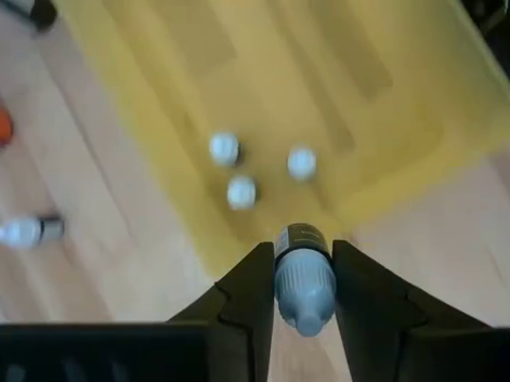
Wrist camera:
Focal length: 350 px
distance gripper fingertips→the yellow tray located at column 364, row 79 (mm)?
181 millimeters in a straight line.
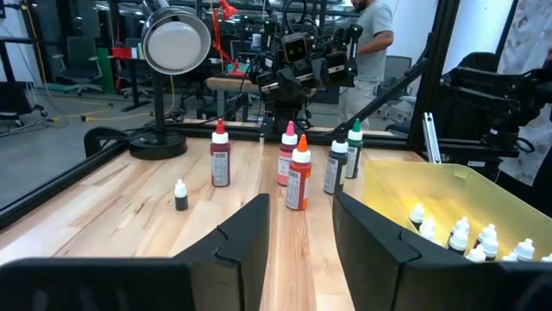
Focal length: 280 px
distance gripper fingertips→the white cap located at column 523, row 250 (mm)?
304 millimeters in a straight line.
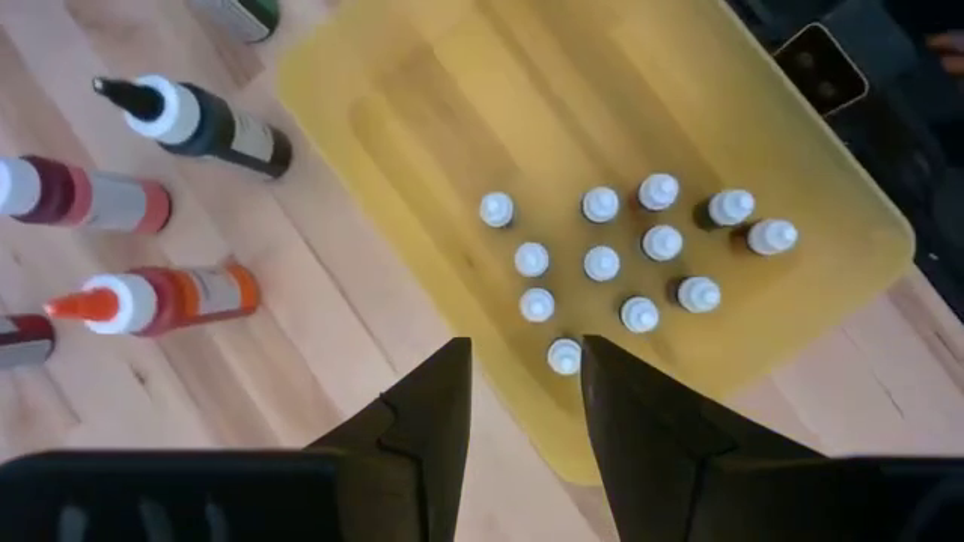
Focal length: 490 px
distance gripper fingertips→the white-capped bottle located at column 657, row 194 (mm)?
159 millimeters in a straight line.
